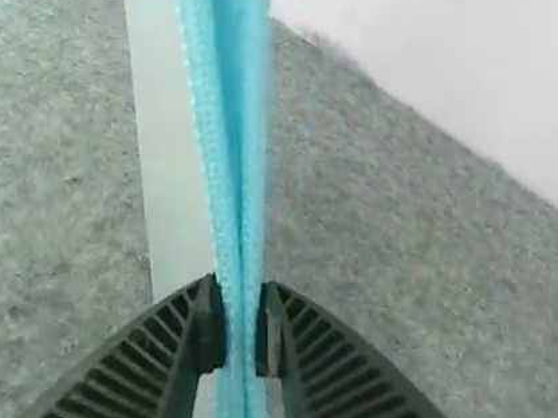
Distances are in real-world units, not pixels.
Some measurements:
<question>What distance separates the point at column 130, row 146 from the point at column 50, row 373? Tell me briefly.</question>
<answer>Just about 128 millimeters.</answer>
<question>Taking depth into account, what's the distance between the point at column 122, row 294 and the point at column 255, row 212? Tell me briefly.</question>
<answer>173 millimeters</answer>
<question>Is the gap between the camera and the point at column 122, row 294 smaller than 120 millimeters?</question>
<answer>No.</answer>
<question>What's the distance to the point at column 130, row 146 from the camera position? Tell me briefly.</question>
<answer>About 335 millimeters.</answer>
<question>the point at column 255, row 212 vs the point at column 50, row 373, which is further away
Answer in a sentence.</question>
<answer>The point at column 50, row 373 is farther.</answer>
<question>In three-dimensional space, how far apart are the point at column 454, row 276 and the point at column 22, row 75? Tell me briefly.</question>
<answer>Close to 273 millimeters.</answer>
